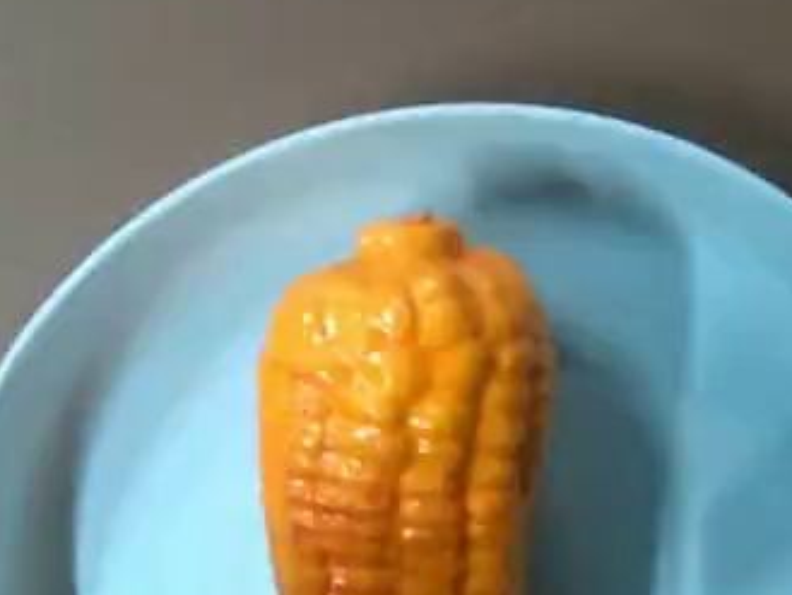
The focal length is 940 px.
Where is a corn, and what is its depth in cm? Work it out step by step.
Location: (405, 364)
Edges: (275, 573), (521, 573)
Size in the image = 521 − 275 = 246 px
Actual size ≈ 3.6 cm
Depth = focal length × actual size ÷ size in the image = 940 × 3.6 ÷ 246 = 13.8 cm
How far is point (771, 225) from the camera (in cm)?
16.0
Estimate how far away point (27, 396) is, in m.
0.155
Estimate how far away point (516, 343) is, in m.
0.133
